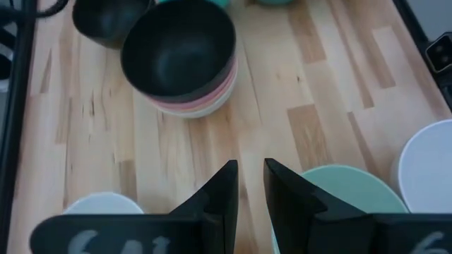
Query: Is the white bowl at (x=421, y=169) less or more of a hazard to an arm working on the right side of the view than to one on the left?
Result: More.
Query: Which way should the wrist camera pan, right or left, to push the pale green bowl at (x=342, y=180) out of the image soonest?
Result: Left.
